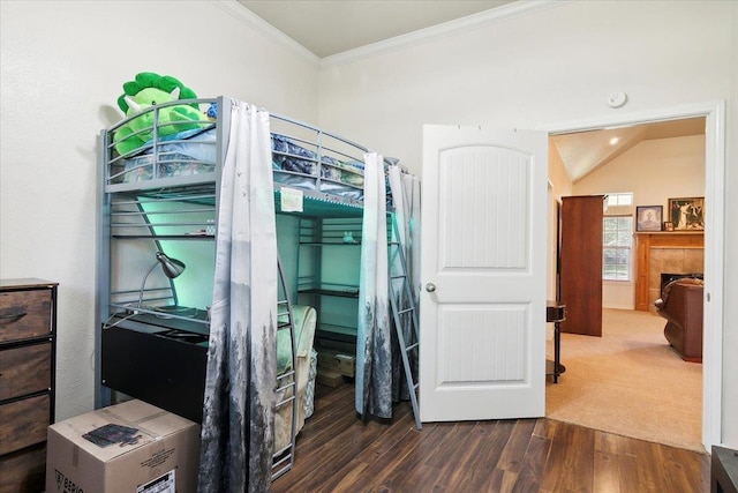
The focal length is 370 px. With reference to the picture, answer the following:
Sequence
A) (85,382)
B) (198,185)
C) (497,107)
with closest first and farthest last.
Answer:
1. (198,185)
2. (85,382)
3. (497,107)

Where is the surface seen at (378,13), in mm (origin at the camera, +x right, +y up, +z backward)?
(79, 1882, -2986)

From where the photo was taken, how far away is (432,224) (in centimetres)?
257

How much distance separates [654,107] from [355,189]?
2.03 m

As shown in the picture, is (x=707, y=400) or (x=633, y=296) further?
(x=633, y=296)

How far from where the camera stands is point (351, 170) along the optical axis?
2.32m

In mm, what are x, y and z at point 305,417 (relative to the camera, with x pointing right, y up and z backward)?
(-430, -1148, -2486)

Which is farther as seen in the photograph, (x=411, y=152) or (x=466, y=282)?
(x=411, y=152)

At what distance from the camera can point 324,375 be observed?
3193 mm

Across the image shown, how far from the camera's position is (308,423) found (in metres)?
2.50

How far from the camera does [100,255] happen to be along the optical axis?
2074 millimetres

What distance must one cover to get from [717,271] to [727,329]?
345 mm

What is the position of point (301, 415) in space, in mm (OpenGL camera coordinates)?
(-436, -1089, -2391)

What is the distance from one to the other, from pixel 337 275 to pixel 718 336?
2.85 m

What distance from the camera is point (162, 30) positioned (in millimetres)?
2395

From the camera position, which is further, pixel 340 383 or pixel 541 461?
pixel 340 383

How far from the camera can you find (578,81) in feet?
8.71

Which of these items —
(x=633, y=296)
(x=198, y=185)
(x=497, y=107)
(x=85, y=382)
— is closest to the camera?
(x=198, y=185)

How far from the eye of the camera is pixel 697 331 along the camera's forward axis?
405cm

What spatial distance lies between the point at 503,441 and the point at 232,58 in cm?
335

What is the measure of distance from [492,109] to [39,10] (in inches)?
113

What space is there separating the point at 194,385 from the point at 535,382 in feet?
7.27

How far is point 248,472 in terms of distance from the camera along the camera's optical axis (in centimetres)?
152
